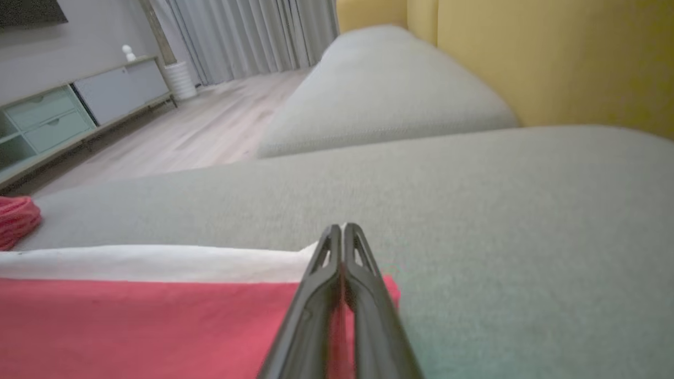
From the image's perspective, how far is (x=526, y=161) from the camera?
0.284 m

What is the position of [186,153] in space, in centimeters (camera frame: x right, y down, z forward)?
(-90.2, -21.7, 165.1)

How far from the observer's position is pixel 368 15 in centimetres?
240.6

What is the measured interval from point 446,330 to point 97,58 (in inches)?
133.05

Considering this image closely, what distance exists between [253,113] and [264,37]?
1779 mm

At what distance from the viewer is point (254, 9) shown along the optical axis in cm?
325.2

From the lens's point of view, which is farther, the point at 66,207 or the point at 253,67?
the point at 253,67

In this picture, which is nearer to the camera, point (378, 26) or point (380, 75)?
point (380, 75)

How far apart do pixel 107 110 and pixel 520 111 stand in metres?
2.634

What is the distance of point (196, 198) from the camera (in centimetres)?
33.0

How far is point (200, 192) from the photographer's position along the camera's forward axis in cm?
34.2

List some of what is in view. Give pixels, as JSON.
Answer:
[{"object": "garment", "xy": [152, 315]}]

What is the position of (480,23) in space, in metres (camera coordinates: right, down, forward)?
(0.398, -0.458, 0.768)

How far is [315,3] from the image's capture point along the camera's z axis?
10.412 feet

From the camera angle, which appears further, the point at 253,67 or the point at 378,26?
the point at 253,67

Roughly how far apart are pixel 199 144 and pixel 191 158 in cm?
20.8

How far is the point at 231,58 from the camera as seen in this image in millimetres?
3547

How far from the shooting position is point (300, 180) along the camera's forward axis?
322mm
